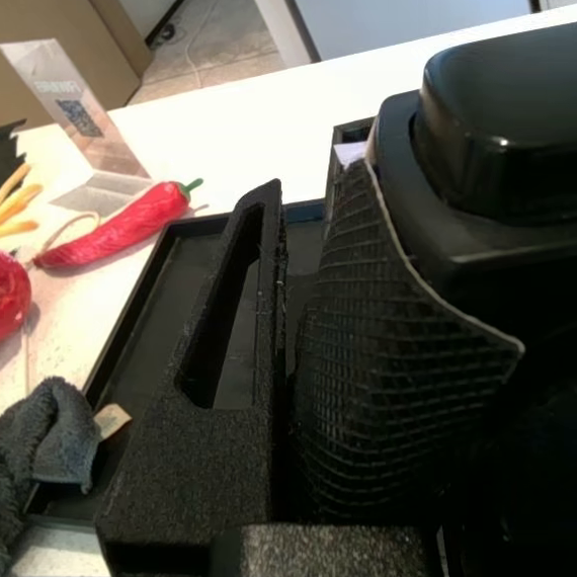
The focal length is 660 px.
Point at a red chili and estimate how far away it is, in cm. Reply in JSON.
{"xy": [147, 215], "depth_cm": 54.6}
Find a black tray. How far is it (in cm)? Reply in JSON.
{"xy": [151, 321], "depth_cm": 47.3}
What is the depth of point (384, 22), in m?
1.91
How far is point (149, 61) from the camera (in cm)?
323.8
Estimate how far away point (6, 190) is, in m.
0.74
